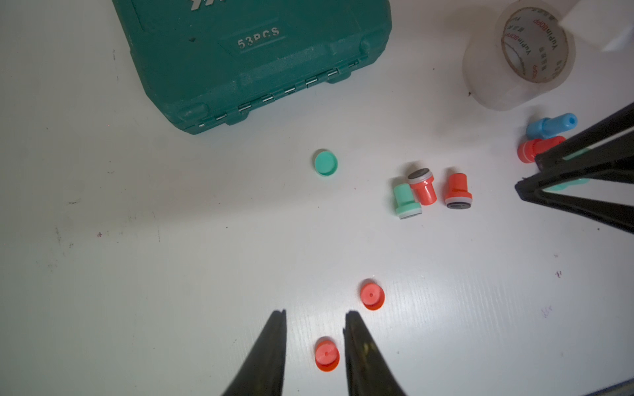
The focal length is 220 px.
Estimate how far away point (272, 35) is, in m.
0.203
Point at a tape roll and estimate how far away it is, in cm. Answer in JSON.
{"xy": [529, 48], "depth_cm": 27.2}
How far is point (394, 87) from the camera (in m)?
0.268
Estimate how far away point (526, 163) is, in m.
0.277
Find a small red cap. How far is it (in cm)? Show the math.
Position in the image: (327, 352)
Edges: (320, 343), (333, 369)
Size in the image = √((333 − 320)² + (369 − 343)²) = 29 px
Real size ≈ 3.0 cm
Depth = focal length × real size ÷ size in the image = 220 × 3.0 ÷ 29 = 22.8 cm
